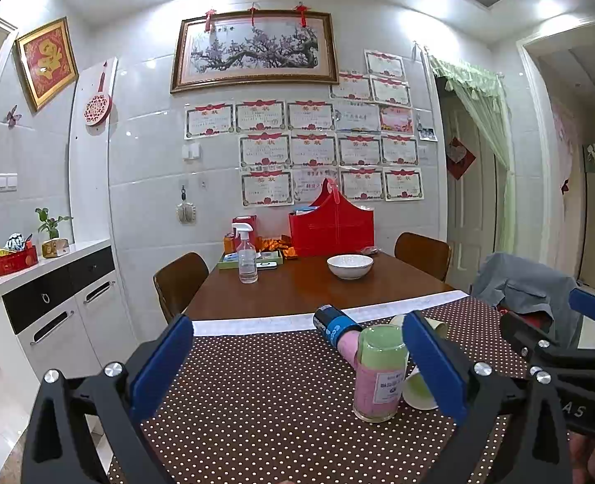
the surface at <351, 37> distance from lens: 1.23 metres
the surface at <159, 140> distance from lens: 1.21 metres
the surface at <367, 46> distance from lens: 1.26 metres
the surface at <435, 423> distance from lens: 0.25 metres
